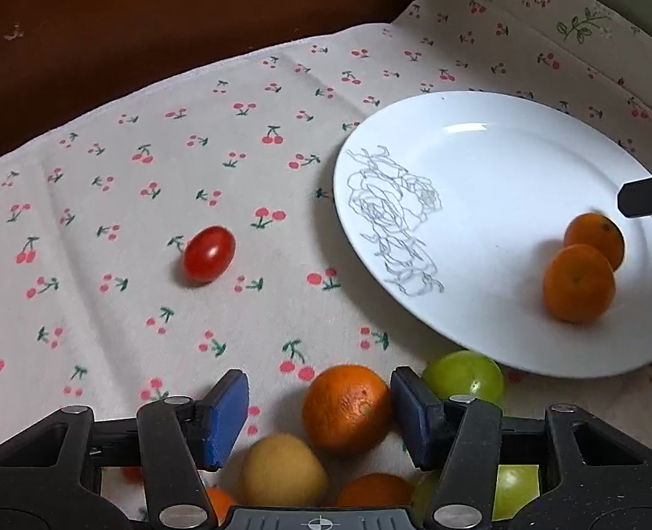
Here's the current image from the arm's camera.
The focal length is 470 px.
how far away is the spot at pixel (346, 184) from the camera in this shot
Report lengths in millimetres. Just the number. 226
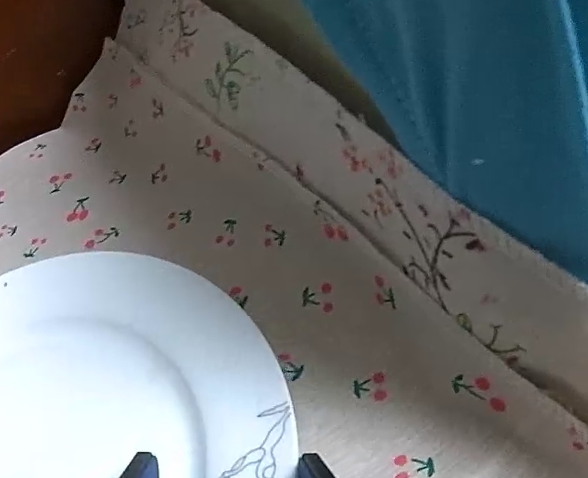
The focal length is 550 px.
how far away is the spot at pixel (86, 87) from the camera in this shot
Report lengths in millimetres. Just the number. 322
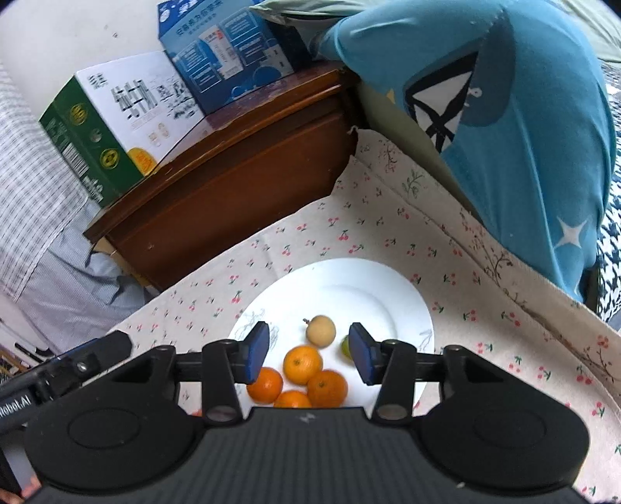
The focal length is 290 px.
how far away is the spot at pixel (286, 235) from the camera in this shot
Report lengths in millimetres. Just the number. 397
